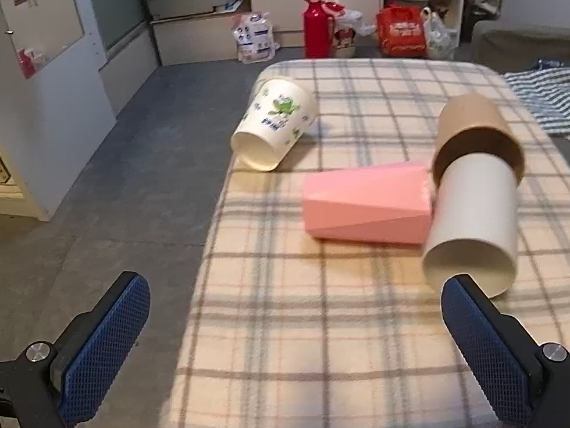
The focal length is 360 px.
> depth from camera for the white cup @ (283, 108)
349 millimeters
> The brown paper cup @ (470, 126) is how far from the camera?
266 millimeters
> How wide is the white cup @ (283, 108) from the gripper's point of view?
57 millimeters
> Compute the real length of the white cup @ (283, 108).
99 millimeters
